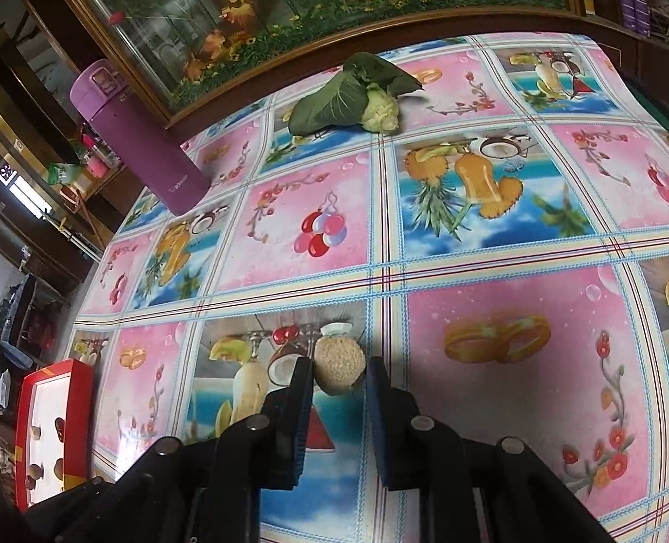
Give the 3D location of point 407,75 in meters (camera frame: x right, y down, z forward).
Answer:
(0.067, -0.187, 0.232)

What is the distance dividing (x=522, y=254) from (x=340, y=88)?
0.723 feet

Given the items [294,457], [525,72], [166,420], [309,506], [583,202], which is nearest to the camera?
[294,457]

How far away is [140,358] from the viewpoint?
0.725ft

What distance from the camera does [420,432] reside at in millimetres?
72

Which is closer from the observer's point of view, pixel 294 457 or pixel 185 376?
pixel 294 457

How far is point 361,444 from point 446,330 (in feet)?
0.223

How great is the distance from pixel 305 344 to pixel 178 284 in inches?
6.31

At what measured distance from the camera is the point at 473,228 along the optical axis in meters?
0.164

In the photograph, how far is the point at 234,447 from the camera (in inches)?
2.52

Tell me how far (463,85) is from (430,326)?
0.903ft

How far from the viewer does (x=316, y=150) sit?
288mm

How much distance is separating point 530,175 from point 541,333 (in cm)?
11.8

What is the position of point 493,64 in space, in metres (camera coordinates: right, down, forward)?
(0.178, -0.240, 0.244)

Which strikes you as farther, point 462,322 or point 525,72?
point 525,72

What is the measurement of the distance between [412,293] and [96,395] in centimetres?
32.8

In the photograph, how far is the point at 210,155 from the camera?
39.5 cm

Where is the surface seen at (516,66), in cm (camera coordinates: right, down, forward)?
(20.4, -23.9, 23.3)

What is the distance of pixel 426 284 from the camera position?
0.156m

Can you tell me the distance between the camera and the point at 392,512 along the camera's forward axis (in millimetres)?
97

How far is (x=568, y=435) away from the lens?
0.084 metres

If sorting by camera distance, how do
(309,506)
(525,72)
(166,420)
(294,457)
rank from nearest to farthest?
(294,457) → (309,506) → (166,420) → (525,72)

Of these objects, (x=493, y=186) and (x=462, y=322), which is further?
(x=493, y=186)
